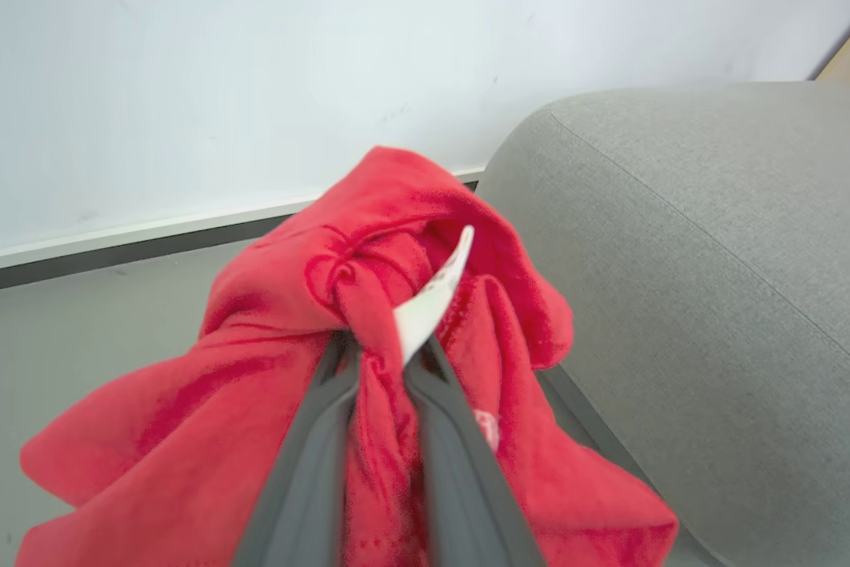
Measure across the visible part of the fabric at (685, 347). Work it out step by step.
Physical size: about 51.3 cm
Endpoints: (685, 89), (685, 525)
Apparent size = 525 - 89 = 436 px
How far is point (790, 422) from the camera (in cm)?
30.2
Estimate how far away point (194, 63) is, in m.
0.487
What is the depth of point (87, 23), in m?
0.412
